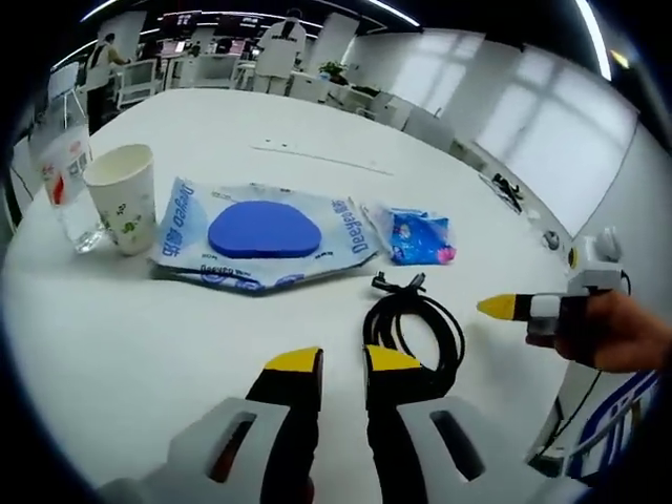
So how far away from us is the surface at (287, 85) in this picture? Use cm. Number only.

213.4

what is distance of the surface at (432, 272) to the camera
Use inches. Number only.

11.0

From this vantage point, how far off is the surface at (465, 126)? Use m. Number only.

2.223

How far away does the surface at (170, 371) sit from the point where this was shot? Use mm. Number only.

101

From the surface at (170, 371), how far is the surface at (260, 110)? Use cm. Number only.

62.6

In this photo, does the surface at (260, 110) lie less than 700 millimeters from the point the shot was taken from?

Yes

